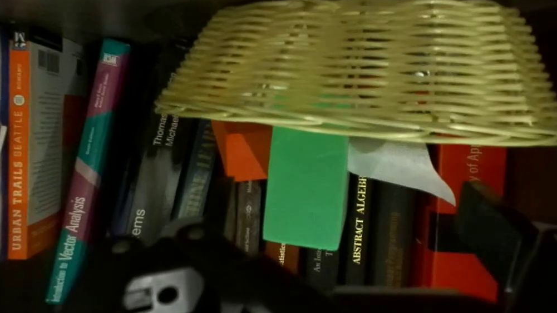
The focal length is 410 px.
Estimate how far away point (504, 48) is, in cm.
18.2
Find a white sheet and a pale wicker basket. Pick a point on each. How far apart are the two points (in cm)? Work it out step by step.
White sheet: pixel (400, 166), depth ≈ 22.2 cm
Pale wicker basket: pixel (361, 68), depth ≈ 17.9 cm
Difference in the image plane ≈ 5.4 cm
Depth difference = 22.2 - 17.9 = 4.3 cm
Distance = √(difference in the image plane² + depth difference²) = √(5.4² + 4.3²) = 6.9 cm
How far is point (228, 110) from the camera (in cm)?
18.7
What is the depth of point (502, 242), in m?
0.131
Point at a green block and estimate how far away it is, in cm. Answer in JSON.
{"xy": [305, 189], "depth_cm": 19.9}
